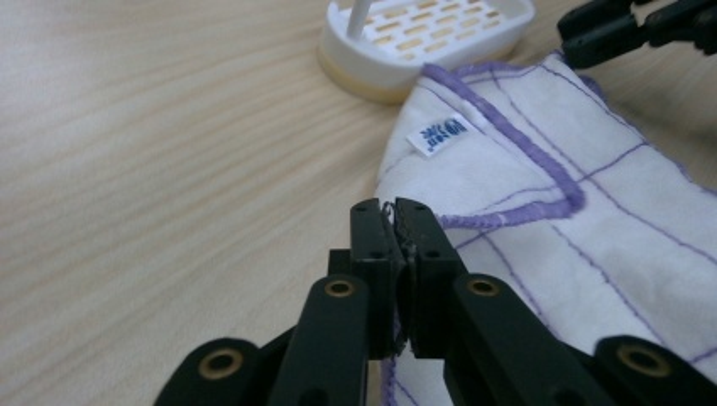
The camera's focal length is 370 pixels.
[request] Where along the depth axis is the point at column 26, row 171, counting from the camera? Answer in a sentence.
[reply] It's about 0.126 m away.
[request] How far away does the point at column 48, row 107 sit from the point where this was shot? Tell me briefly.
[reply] 0.143 m or so.
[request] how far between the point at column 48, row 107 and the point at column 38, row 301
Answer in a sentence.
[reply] That's roughly 0.081 m.
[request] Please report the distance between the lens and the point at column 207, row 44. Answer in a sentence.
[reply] The point at column 207, row 44 sits about 0.187 m away.
